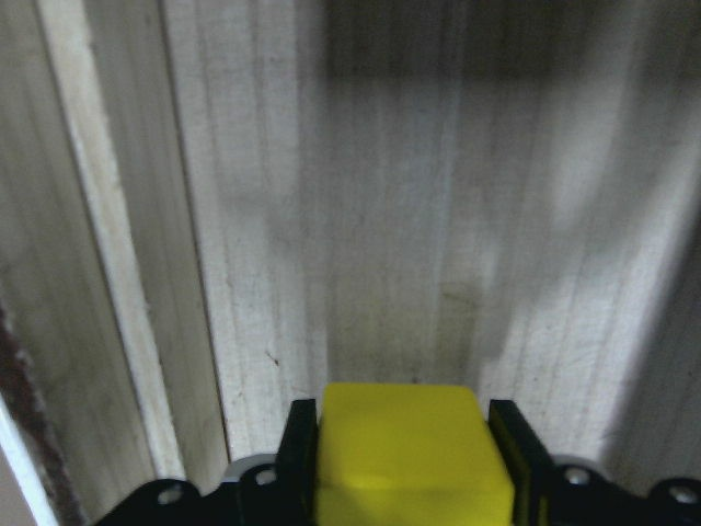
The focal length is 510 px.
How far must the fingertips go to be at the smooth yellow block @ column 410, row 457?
3.6 centimetres.

